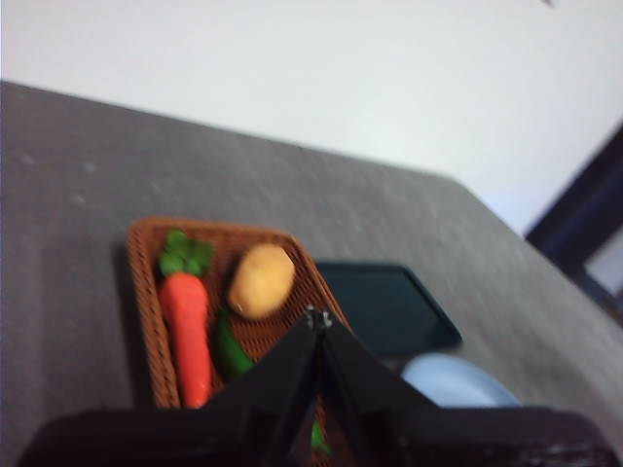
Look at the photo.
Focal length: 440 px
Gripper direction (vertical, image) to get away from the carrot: up.
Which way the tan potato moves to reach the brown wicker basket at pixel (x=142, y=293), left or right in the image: left.
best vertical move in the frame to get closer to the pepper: down
